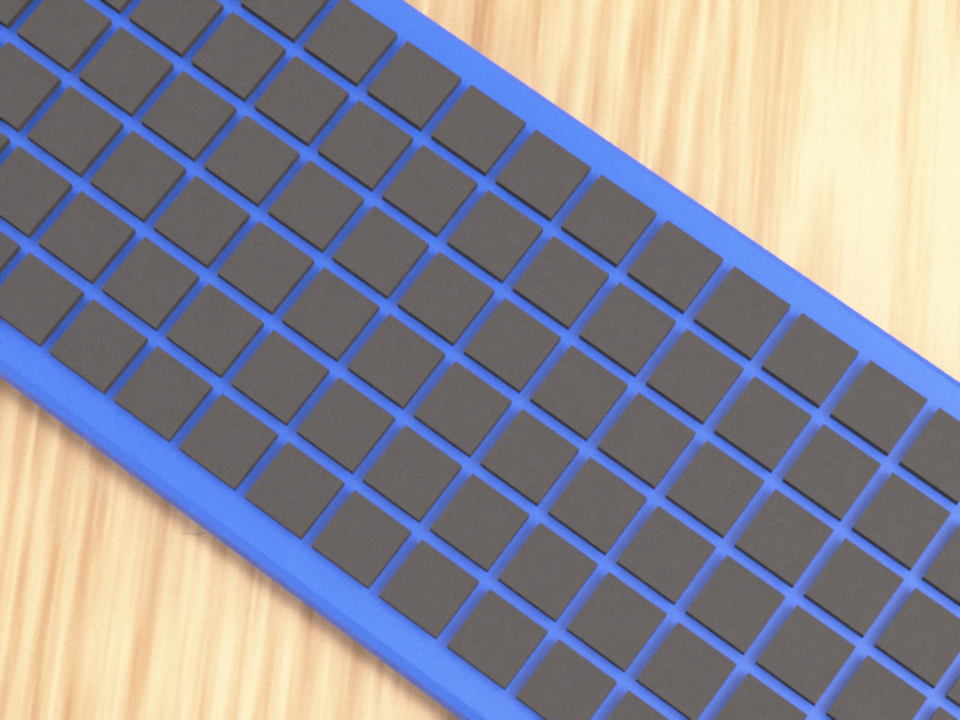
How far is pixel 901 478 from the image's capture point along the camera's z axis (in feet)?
1.910

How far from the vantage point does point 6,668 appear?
0.586 m

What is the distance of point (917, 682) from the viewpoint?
1.875ft

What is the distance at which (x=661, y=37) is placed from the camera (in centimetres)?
63.2

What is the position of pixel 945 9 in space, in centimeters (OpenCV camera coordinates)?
(11.5, -8.6, 63.5)

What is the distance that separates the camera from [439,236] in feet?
1.975

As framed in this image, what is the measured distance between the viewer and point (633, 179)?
1.990 ft

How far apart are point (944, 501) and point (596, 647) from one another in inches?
3.41

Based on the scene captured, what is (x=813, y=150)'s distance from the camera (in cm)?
62.4

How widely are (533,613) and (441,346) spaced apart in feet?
0.216

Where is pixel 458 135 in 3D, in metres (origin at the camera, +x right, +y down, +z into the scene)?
(-0.005, -0.053, 0.606)

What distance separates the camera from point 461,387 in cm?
58.8

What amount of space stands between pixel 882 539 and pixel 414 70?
0.510 feet

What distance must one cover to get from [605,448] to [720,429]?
0.087 feet

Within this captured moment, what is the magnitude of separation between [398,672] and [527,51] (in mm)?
157

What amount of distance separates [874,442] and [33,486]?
0.637 ft

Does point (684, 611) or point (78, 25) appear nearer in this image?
point (684, 611)

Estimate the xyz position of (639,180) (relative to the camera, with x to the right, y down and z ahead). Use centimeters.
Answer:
(3.8, -4.2, 60.6)

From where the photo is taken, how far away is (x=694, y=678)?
0.569 metres
